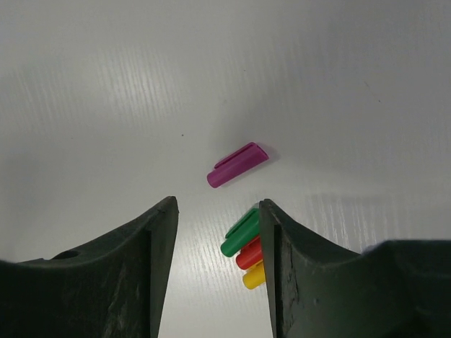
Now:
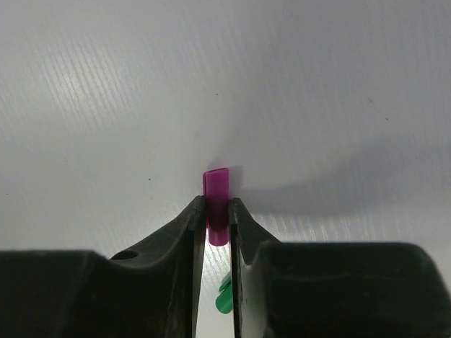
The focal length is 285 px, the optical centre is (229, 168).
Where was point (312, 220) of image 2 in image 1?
[310, 183]
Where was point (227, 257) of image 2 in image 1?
[236, 208]
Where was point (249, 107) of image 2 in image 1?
[268, 82]
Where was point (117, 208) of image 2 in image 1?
[154, 157]
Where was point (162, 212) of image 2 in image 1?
[189, 163]
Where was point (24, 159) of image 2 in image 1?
[90, 110]
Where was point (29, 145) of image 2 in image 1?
[96, 100]
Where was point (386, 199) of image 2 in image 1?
[374, 170]
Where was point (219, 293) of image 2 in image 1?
[224, 240]
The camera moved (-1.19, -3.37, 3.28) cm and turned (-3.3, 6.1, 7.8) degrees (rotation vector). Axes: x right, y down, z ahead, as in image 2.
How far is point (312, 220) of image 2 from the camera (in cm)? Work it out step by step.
Same point in image 1: (310, 183)
Lens distortion: small
With the camera's turn undone = (310, 183) rotated by (3.3, -6.1, -7.8) degrees = (278, 158)
Shift in y = 158 - 220 = -62 px
Pixels from centre = 158 - 168 = -10 px
Depth = (focal length * move down - pixels from centre * move ahead) / shift = (285 * (-3.37) - (-10) * 3.28) / (-62) = (-960.45 - (-32.8)) / (-62) = -927.65 / (-62) = 15.0 cm
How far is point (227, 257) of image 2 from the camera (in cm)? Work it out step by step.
Same point in image 1: (236, 208)
Lens distortion: small
With the camera's turn undone = (236, 208) rotated by (3.3, -6.1, -7.8) degrees = (210, 192)
Shift in y = 192 - 257 = -65 px
Pixels from centre = 192 - 168 = 24 px
Depth = (focal length * move down - pixels from centre * move ahead) / shift = (285 * (-3.37) - 24 * 3.28) / (-65) = (-960.45 - 78.72) / (-65) = -1039.17 / (-65) = 16.0 cm
